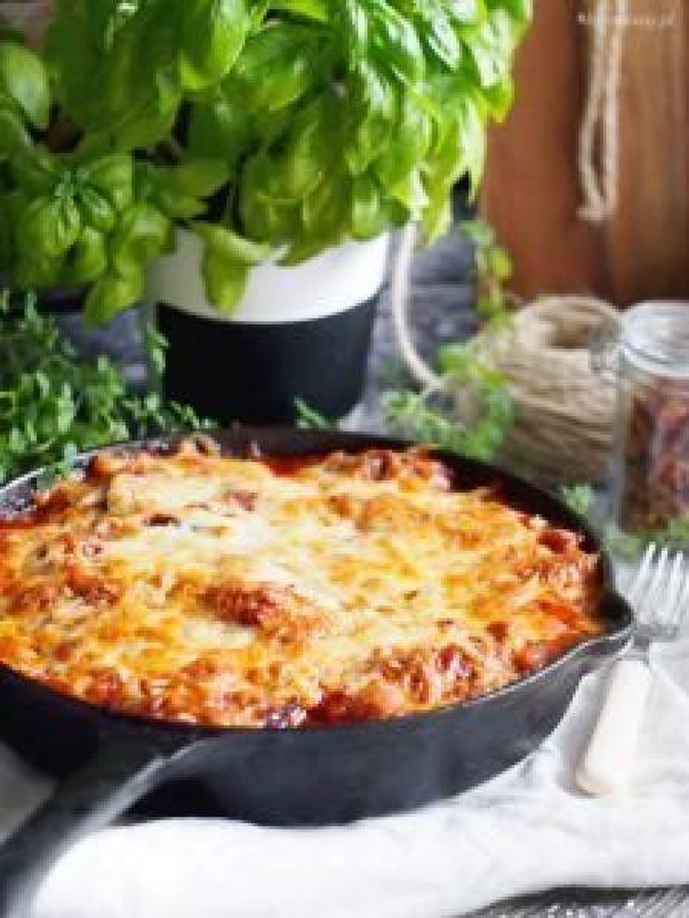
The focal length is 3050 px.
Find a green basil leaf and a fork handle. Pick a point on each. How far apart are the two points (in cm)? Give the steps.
Green basil leaf: at (369, 117), depth ≈ 153.8 cm
Fork handle: at (616, 730), depth ≈ 142.9 cm
Difference in the image plane ≈ 32.1 cm
Depth difference = 153.8 - 142.9 = 10.9 cm
Straight-line distance = √(difference in the image plane² + depth difference²) = √(32.1² + 10.9²) = 33.9 cm
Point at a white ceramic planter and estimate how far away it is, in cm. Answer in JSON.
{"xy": [271, 332], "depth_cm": 166.9}
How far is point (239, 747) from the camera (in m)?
1.318
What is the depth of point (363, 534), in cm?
148.8
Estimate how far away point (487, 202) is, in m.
1.876
